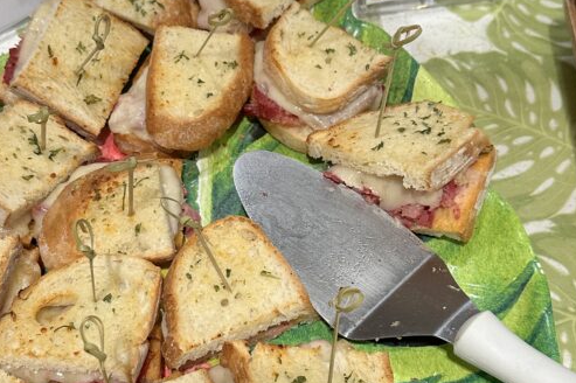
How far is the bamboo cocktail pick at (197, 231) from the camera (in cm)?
49.4
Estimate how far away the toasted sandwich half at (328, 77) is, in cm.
56.4
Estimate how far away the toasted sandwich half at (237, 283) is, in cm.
49.5
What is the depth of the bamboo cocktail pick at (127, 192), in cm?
52.0
